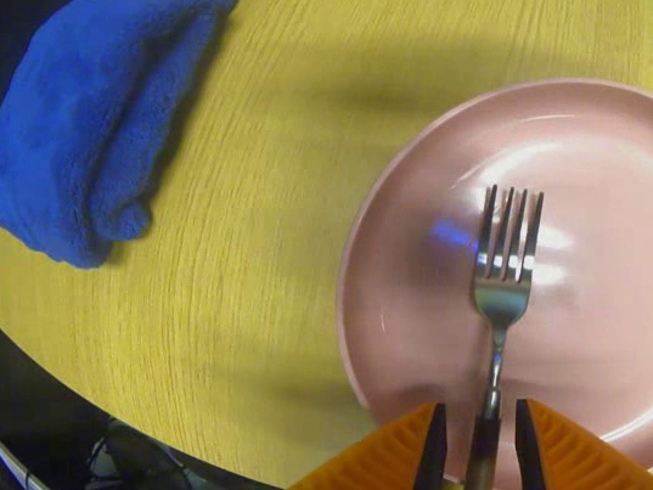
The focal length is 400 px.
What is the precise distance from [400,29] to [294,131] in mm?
82

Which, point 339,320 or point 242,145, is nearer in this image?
point 339,320

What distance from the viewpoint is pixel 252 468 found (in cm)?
20.2

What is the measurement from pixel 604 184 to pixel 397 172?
0.095 m

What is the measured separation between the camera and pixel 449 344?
16.4cm

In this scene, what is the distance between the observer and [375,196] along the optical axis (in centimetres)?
14.8

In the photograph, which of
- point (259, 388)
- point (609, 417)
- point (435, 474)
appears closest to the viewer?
point (435, 474)

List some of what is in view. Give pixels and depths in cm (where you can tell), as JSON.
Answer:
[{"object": "blue towel", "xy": [89, 110]}, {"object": "fork", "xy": [502, 268], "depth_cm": 15.7}]

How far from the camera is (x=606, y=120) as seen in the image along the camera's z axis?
0.441ft

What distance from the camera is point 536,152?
15.1cm

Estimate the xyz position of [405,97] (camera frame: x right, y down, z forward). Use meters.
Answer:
(0.033, -0.081, 0.179)

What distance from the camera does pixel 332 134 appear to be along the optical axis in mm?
188

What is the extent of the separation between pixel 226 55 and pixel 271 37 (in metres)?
0.029

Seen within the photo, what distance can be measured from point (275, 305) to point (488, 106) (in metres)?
0.141

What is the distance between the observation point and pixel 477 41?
17.0 centimetres

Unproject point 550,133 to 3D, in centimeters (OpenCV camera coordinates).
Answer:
(9.3, -5.8, 14.7)

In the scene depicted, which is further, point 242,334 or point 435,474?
point 242,334

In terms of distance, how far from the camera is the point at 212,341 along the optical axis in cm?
20.5
